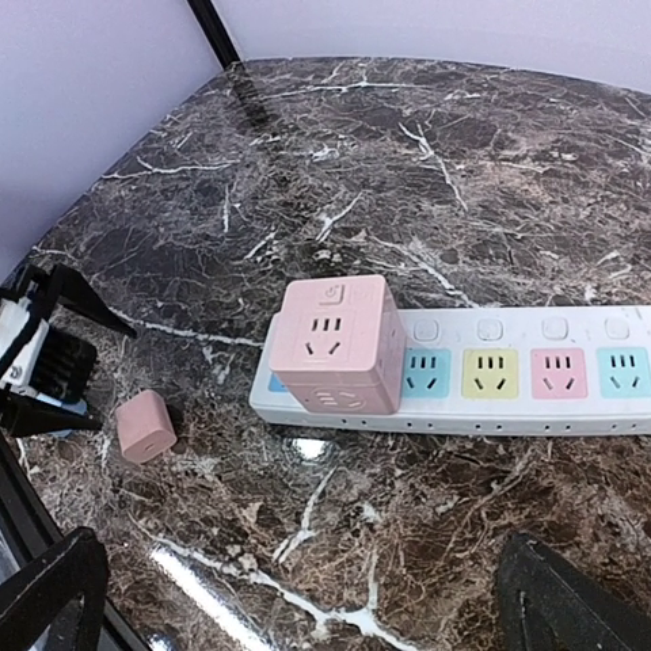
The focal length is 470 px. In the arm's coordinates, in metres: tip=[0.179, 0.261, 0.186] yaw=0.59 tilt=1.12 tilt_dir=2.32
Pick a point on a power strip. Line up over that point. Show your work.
Power strip: at (509, 372)
Going straight down, the gripper lands at: (406, 597)
Offset right in the image: about 0.078 m
Offset up in the image: about 0.117 m
Image right, in the arm's axes = (cos(yaw), sin(yaw)) = (cos(0.59), sin(0.59)) = (0.831, 0.556)
Image up, in the arm's axes = (-sin(yaw), cos(yaw)) = (-0.556, 0.831)
Move = offset right * image right + offset up * image up = 0.078 * (0.831, 0.556) + 0.117 * (-0.556, 0.831) = (0.000, 0.141) m
Goal = tip + move = (0.179, 0.261) + (0.000, 0.141) = (0.179, 0.402) m
Distance to move = sqrt(0.000^2 + 0.141^2) = 0.141 m
Lined up before the move (within 0.02 m)? 0.141 >= 0.02, so no
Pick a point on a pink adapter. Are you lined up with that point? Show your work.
Pink adapter: at (337, 356)
Going straight down, the gripper lands at: (406, 597)
Offset right in the image: about -0.013 m
Offset up in the image: about 0.114 m
Image right, in the arm's axes = (cos(yaw), sin(yaw)) = (cos(0.59), sin(0.59)) = (0.831, 0.556)
Image up, in the arm's axes = (-sin(yaw), cos(yaw)) = (-0.556, 0.831)
Move = offset right * image right + offset up * image up = -0.013 * (0.831, 0.556) + 0.114 * (-0.556, 0.831) = (-0.074, 0.088) m
Goal = tip + move = (0.179, 0.261) + (-0.074, 0.088) = (0.105, 0.349) m
Distance to move = sqrt((-0.074)^2 + 0.088^2) = 0.115 m
Lined up (within 0.02 m)? 0.115 >= 0.02, so no
